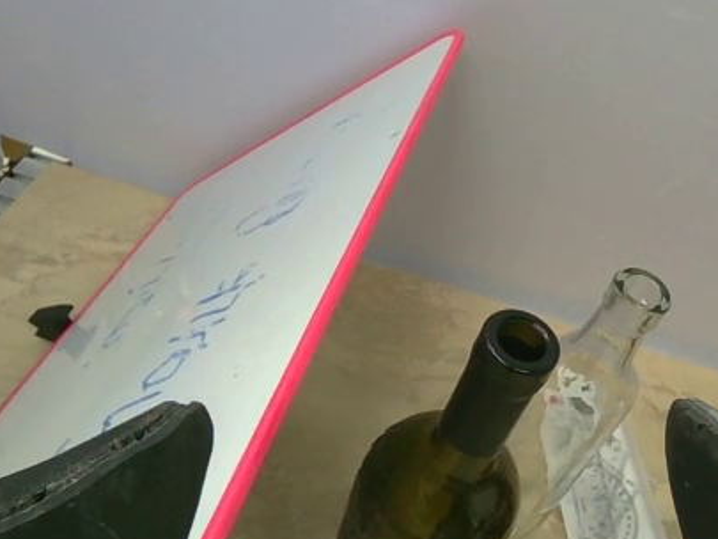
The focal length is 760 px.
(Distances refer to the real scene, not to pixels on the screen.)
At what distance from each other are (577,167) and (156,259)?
312 mm

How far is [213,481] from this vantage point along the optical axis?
0.807 feet

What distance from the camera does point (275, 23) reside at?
22.12 inches

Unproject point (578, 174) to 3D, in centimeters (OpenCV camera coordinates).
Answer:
(17.1, -7.4, 57.3)

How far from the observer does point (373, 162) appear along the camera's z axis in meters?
0.397

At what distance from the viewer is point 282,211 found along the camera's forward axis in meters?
0.437

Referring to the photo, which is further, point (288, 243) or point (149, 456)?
point (288, 243)

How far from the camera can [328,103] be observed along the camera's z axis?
0.582 meters

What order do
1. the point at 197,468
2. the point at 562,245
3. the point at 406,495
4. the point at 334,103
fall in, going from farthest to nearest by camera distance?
the point at 562,245, the point at 334,103, the point at 406,495, the point at 197,468

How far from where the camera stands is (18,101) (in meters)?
0.684

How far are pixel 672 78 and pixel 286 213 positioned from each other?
28.1 cm

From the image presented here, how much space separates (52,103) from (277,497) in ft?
1.254

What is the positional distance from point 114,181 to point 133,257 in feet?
0.391

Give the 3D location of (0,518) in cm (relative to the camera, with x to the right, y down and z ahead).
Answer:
(-4.1, 2.9, 9.3)

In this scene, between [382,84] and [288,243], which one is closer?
[288,243]

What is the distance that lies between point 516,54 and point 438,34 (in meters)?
0.056

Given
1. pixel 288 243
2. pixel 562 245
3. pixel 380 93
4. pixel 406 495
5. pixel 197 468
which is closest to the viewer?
pixel 197 468

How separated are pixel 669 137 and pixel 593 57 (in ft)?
0.277

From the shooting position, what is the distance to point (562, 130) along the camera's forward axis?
55.1 cm

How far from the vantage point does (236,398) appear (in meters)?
0.285

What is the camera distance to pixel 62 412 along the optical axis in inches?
16.39

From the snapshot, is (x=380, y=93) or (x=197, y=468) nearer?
(x=197, y=468)

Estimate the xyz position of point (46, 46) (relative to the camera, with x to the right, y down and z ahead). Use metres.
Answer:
(-0.238, -0.172, 0.636)
